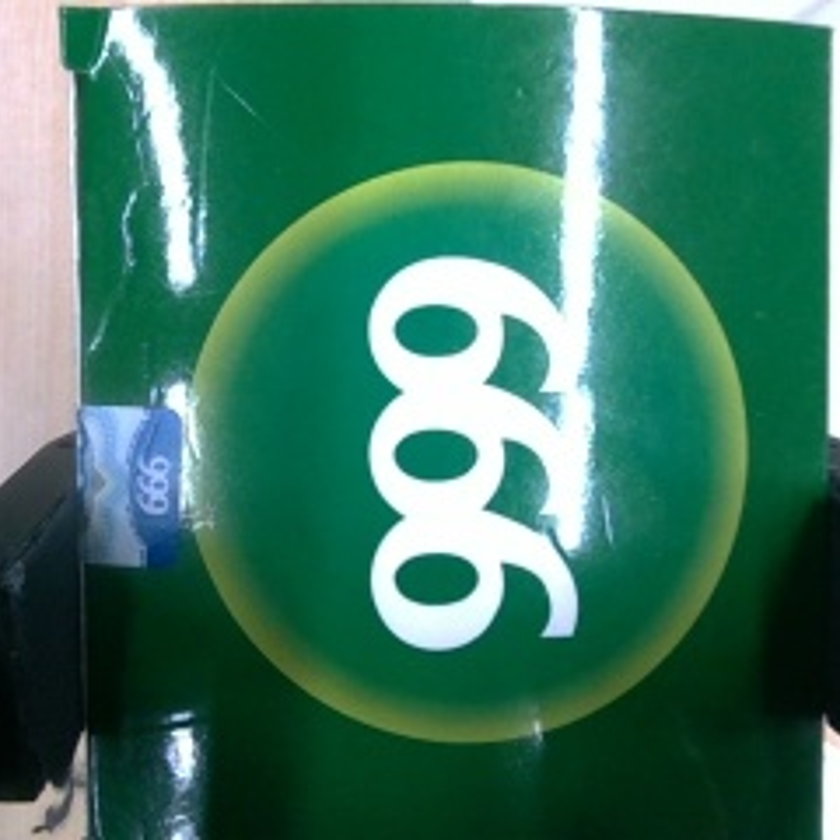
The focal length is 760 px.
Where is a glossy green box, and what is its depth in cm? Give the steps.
Location: (453, 218)
Edge pixels: (82, 423), (824, 423)
Span in the image = 824 − 82 = 742 px
Real span ≈ 7.6 cm
Distance = focal length × real span ÷ span in the image = 760 × 7.6 ÷ 742 = 7.8 cm
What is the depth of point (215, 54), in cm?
7.4
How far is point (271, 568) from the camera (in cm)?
7.6
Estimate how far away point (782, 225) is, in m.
0.077
